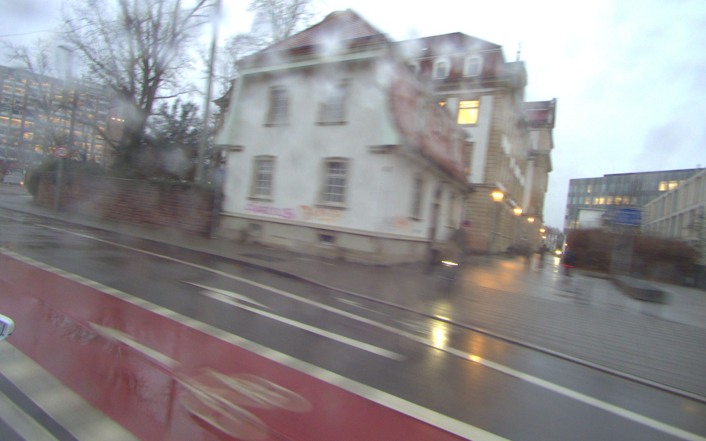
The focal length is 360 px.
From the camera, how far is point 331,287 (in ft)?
30.1

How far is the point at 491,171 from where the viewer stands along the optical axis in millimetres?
31833

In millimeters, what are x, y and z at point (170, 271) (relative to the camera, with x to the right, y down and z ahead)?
(-4197, 904, 8277)

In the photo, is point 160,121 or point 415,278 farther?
point 160,121

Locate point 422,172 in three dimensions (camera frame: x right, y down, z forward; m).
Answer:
(3.00, -2.46, 16.10)

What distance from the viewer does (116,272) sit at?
7.43 metres

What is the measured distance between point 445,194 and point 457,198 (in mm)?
2349

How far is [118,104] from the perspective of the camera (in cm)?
2472

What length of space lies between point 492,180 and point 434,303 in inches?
1025

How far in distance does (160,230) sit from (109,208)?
19.1ft

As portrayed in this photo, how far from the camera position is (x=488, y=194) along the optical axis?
1254 inches

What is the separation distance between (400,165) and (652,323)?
8782 mm

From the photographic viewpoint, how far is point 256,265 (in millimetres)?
10902

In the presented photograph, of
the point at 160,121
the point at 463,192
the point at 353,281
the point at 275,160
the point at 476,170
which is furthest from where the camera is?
the point at 476,170

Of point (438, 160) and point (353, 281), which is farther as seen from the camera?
point (438, 160)

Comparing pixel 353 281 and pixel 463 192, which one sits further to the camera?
pixel 463 192

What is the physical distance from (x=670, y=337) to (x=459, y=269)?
4.78 metres

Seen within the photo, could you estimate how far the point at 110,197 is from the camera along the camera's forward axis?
21.1 m

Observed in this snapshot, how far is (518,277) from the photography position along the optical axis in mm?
16474

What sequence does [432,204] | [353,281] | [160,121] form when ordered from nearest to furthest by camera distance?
1. [353,281]
2. [432,204]
3. [160,121]

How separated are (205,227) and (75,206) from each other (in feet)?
41.3

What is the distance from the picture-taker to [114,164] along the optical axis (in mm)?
22090

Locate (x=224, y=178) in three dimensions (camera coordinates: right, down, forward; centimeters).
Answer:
(-610, -232, 1697)
